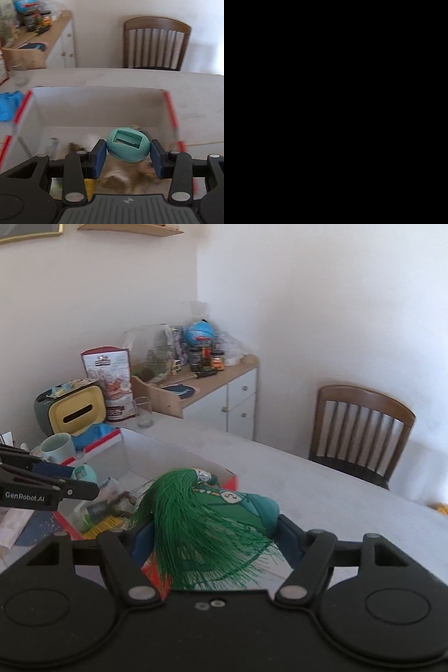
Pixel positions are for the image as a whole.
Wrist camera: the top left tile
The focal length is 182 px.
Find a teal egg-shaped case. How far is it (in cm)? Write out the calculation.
Position in the image: (127, 144)
Endpoints: (123, 160), (134, 129)
Size in pixels = √((134 − 123)² + (160 − 129)²) = 33 px
Real size ≈ 2.8 cm
Distance from the camera = focal length × real size / size in pixels = 182 × 2.8 / 33 = 15.4 cm
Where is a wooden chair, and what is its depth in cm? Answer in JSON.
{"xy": [155, 45], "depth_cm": 119.9}
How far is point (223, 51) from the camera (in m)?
1.337
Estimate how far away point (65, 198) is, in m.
0.058
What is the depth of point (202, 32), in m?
1.221
